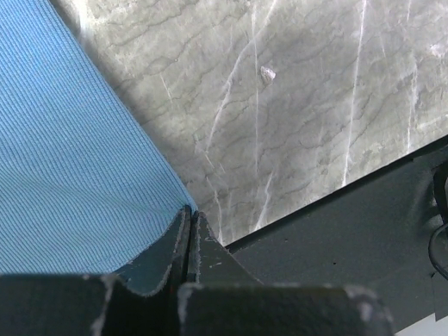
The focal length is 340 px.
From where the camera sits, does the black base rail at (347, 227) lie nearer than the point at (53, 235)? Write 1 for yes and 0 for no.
0
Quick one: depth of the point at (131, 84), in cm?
14.6 cm
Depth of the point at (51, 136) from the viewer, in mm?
141 mm
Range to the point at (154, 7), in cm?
14.0 cm
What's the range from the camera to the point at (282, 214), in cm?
18.4 cm
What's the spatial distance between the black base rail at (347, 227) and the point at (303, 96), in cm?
8.1 cm
